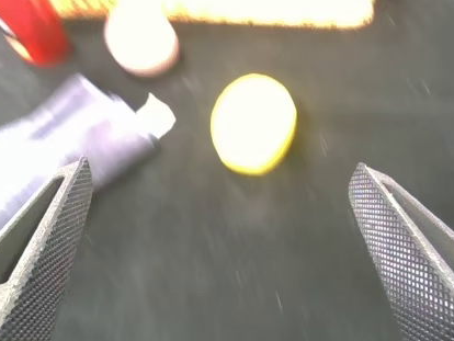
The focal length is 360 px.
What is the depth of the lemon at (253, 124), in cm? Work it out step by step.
Physical size ≈ 6.8 cm
Endpoints: (212, 107), (291, 140)
Apparent size = √((291 - 212)² + (140 - 107)²) = 86 px
Depth = focal length · physical size / apparent size = 360 · 6.8 / 86 = 28.5 cm
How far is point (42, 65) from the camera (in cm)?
38.4
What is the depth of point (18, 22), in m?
0.334
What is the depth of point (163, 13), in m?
0.393
